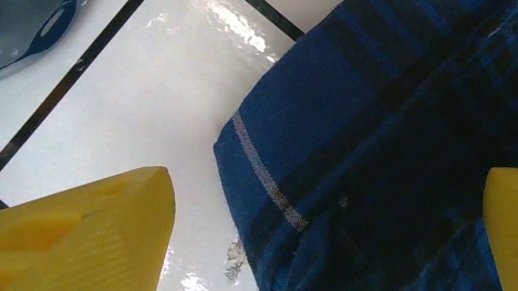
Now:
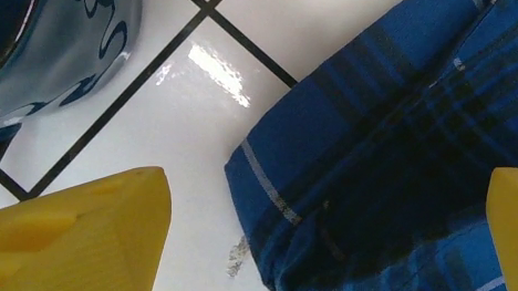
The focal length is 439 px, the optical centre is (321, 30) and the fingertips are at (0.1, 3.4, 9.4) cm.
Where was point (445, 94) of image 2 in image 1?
[506, 46]
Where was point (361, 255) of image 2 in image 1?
[389, 260]
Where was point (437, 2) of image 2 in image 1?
out of view
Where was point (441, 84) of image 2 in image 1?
[501, 32]
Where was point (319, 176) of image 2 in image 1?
[333, 162]
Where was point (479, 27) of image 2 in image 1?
out of view
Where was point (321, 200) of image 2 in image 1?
[336, 197]
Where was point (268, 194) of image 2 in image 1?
[265, 186]
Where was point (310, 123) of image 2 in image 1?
[320, 90]
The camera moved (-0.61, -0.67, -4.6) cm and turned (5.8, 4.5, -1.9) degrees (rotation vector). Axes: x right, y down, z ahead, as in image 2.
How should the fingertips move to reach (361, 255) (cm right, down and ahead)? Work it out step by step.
In image 1: (389, 260)
Lens distortion: small
Without the rotation = (389, 260) rotated by (-5.8, -4.5, 1.9) degrees = (348, 319)
Parallax in y = 319 − 255 = 64 px
Pixels from centre = 319 − 30 = 289 px
Depth = (focal length × move down − pixels from centre × move ahead) ÷ parallax = (439 × (-0.67) − 289 × (-4.6)) ÷ 64 = (-294.13 − (-1329.4)) ÷ 64 = 1035.27 ÷ 64 = 16.2 cm
Right of the camera = (x − centre x) × depth ÷ focal length = (361 − 321) × 16.2 ÷ 439 = 1.5 cm
Down from the camera = (y − centre y) × depth ÷ focal length = (255 − 30) × 16.2 ÷ 439 = 8.3 cm
Offset = (right, down, depth) − fingertips = (1.5, 8.3, 16.2) − (0.1, 3.4, 9.4) = (1.4, 4.9, 6.8) cm
Would the fingertips close on that exact spot? no
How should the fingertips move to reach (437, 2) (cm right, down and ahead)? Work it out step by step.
In image 1: out of view, so can't triangulate
Estimated depth ≈ 16.8 cm
Right of the camera = (x − centre x) × depth ÷ focal length = (437 − 321) × 16.8 ÷ 439 = 4.4 cm
Down from the camera = (y − centre y) × depth ÷ focal length = (2 − 30) × 16.8 ÷ 439 = -1.1 cm
Offset = (right, down, depth) − fingertips = (4.4, -1.1, 16.8) − (0.1, 3.4, 9.4) = (4.3, -4.5, 7.4) cm
Would the fingertips close on that exact spot? no
